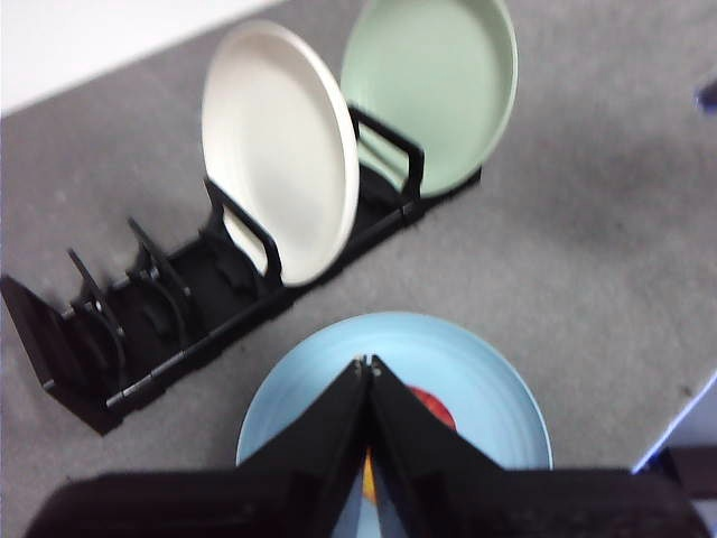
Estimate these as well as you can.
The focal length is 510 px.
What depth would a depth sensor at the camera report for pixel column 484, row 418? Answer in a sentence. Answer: It's roughly 352 millimeters from the lens.
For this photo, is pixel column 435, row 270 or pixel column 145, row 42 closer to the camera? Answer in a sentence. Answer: Pixel column 435, row 270 is nearer.
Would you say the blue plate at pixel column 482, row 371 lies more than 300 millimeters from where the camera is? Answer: Yep.
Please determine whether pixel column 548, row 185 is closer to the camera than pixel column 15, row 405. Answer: Nope.
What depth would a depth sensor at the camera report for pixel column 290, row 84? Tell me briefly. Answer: Around 384 millimeters.
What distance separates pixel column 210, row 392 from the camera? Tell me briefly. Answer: Close to 391 millimeters.
